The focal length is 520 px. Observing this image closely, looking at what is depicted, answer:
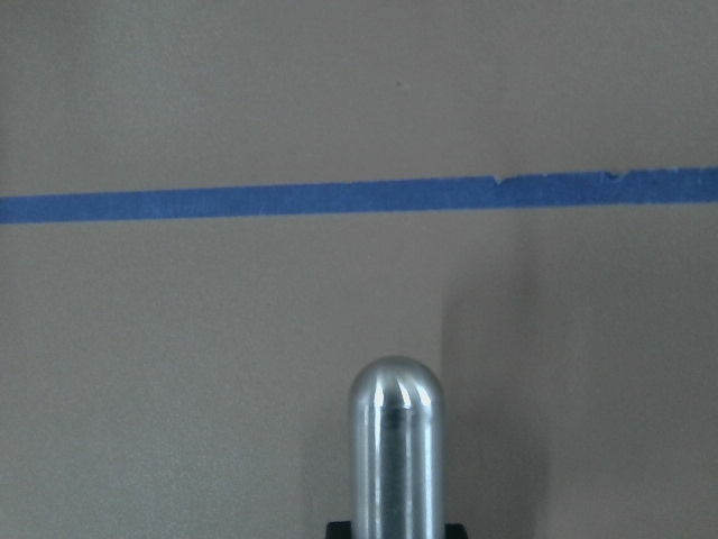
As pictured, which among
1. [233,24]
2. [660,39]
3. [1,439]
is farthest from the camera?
[1,439]

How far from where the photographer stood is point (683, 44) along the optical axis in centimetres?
14.4

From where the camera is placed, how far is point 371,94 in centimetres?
16.3

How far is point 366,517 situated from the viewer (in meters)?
0.131

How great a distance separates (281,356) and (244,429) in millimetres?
30

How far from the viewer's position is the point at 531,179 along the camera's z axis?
15.6 cm

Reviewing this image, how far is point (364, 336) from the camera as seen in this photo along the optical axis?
17.0cm

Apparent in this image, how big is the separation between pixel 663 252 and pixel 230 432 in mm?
150

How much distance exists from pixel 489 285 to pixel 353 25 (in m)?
0.091

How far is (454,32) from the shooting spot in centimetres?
15.7

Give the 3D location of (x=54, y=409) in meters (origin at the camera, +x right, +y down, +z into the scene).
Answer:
(-0.115, 0.052, 0.197)

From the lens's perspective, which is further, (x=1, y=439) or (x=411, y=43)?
(x=1, y=439)

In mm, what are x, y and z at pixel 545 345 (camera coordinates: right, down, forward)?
(56, 22, 158)

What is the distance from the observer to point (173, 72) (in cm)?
17.6

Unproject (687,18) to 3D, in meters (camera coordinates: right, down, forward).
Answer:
(0.091, -0.071, 0.144)

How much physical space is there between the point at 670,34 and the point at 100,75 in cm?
18.1

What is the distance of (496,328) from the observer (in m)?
0.161

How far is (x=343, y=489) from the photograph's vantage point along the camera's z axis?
0.175m

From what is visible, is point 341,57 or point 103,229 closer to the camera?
point 341,57

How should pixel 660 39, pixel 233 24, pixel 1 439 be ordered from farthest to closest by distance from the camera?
pixel 1 439, pixel 233 24, pixel 660 39

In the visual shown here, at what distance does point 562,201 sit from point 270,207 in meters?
0.091

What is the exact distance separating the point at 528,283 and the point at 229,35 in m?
0.125

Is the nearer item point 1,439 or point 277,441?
point 277,441
